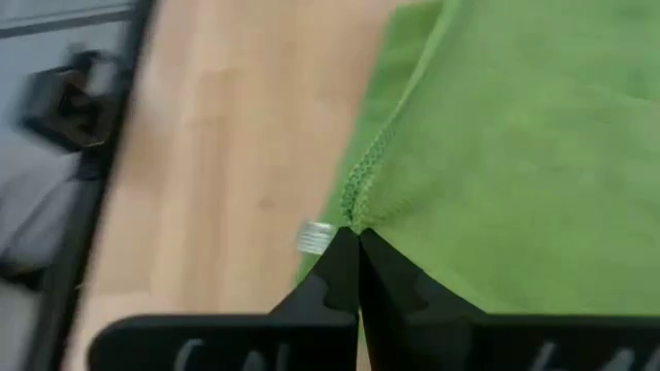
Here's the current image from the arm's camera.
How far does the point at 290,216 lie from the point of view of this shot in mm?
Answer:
~227 mm.
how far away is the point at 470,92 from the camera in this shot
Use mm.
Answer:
~242 mm.
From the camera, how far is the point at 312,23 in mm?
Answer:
~298 mm.
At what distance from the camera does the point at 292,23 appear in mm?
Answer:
~302 mm.
